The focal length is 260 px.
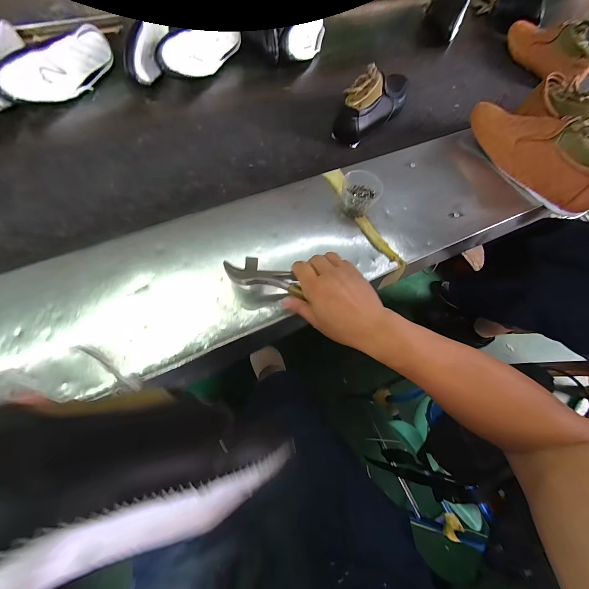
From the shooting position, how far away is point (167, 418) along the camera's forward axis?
0.188 metres

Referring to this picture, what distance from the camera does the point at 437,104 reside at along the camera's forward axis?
663mm

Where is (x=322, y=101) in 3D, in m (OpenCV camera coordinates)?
(0.069, -0.467, 0.640)

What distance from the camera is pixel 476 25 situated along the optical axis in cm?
88.0

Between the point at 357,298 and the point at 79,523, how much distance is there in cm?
26.5

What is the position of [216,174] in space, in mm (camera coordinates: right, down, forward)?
(-154, -235, 519)

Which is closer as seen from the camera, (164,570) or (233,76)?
(164,570)

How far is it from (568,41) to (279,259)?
0.985 m

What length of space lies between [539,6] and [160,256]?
1.283 m

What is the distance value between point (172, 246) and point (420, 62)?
2.978 feet

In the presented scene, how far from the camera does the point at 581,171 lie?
429 mm

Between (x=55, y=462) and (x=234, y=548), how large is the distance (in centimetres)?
38.2

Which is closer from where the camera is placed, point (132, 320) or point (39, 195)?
point (132, 320)

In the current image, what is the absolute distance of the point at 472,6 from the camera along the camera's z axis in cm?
90.6

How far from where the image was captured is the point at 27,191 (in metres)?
0.468

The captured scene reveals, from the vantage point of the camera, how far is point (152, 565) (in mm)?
377

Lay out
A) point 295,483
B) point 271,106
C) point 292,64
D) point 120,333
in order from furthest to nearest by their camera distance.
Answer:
point 292,64
point 271,106
point 295,483
point 120,333

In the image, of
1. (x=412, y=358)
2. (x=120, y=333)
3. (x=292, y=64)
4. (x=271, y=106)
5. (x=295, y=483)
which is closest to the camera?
(x=412, y=358)

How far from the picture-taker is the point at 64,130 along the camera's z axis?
0.559m

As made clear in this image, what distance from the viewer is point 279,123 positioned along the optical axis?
0.598 m

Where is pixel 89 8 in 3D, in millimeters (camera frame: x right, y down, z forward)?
(-521, -725, 669)

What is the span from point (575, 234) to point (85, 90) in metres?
1.252

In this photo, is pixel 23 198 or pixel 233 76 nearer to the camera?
pixel 23 198
